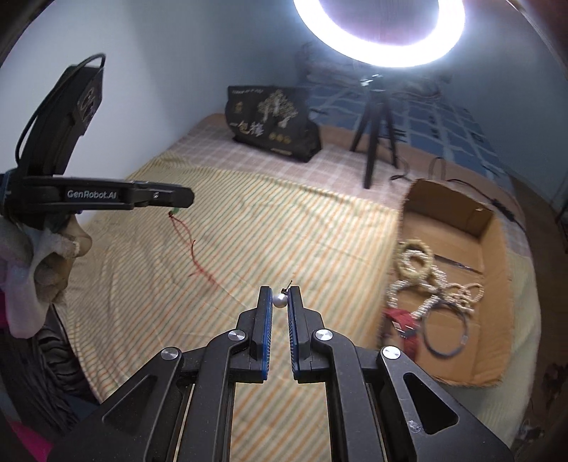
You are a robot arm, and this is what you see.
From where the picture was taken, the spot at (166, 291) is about 27.0 cm away.
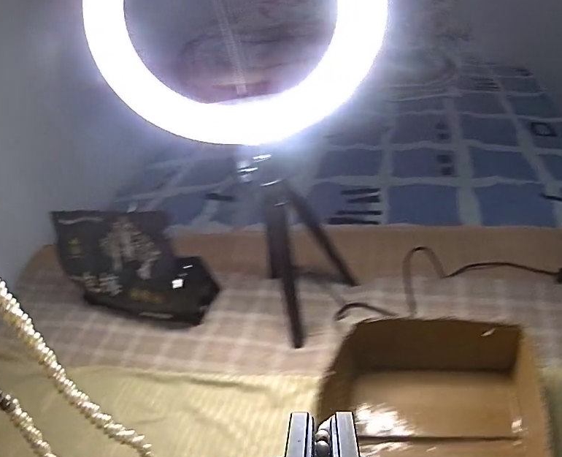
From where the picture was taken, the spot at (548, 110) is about 95.7 cm away.
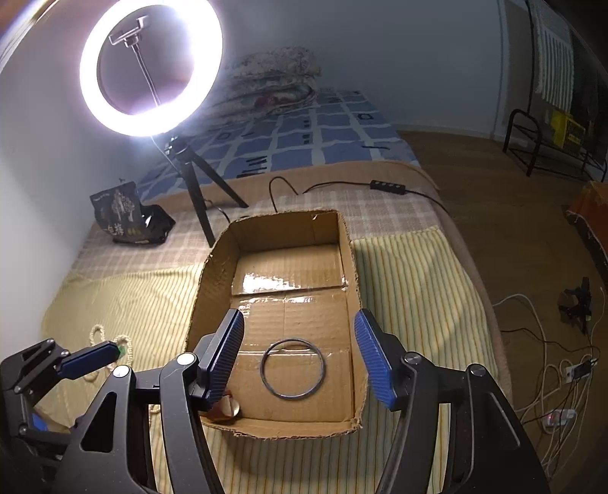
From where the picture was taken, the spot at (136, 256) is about 42.0 cm away.
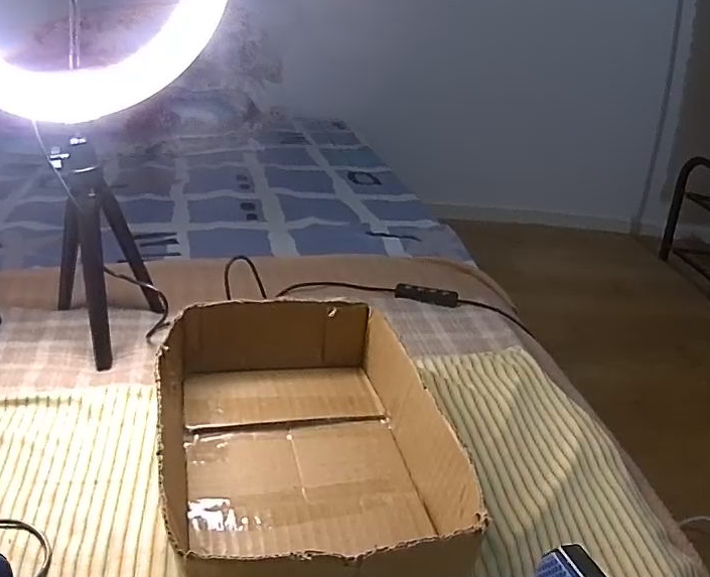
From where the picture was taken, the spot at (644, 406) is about 116.0 cm away.
